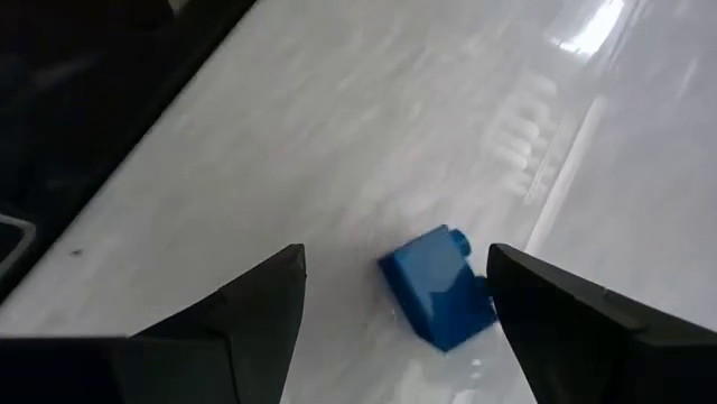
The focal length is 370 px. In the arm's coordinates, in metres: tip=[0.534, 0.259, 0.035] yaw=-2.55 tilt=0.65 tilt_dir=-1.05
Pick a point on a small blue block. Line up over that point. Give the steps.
Small blue block: at (441, 294)
Going straight down, the gripper lands at: (393, 265)
Gap right in the image ≈ 0.012 m
Gap up in the image ≈ -0.008 m
Image right, in the arm's axes = (cos(yaw), sin(yaw)) = (cos(-2.55), sin(-2.55)) = (-0.830, -0.558)
Image up, in the arm's axes = (-sin(yaw), cos(yaw)) = (0.558, -0.830)
Move = gap right × image right + gap up × image up = 0.012 × (-0.830, -0.558) + (-0.008) × (0.558, -0.830) = (-0.014, 0.000) m
New position = tip + move = (0.534, 0.259) + (-0.014, 0.000) = (0.520, 0.259) m
Length of the move = √((-0.014)² + 0.000²) = 0.014 m
Lined up before moving (within 0.02 m)? 0.014 < 0.02, so yes
